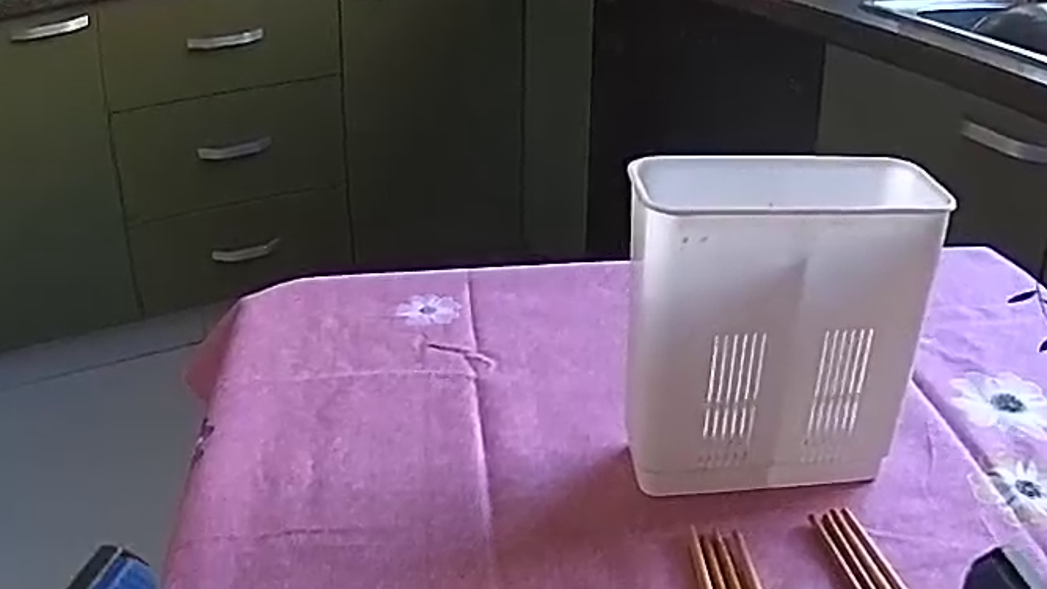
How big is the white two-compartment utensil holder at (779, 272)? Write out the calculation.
Real span ≈ 16.4 cm
Opposite edges: (787, 486), (792, 156)
Apparent span = √((792 - 787)² + (486 - 156)²) = 330 px
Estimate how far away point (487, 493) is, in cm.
47.8
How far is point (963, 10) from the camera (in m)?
1.297
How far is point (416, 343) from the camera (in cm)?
60.6
